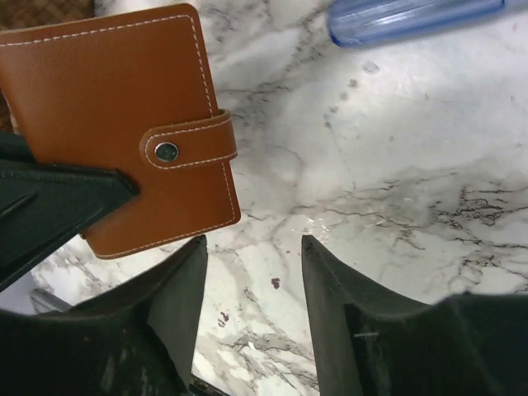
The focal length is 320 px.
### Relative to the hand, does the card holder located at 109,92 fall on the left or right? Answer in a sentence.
Aligning the TCP with the card holder located at 109,92 requires a shift to the left.

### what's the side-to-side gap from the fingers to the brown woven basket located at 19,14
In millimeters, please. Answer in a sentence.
With respect to the gripper tips, the lateral displacement of the brown woven basket located at 19,14 is 181 mm to the left.

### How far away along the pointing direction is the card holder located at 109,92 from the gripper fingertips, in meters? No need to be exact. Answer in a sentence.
To be level with the card holder located at 109,92, the gripper must still advance 0.03 m.

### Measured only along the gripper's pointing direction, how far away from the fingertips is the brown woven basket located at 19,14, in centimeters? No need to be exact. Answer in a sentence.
Ignoring sideways offset, the brown woven basket located at 19,14 is ahead of the fingertips along the tool axis by 18 cm.

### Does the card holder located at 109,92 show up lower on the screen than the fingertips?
No.

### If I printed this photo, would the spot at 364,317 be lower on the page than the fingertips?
Yes.

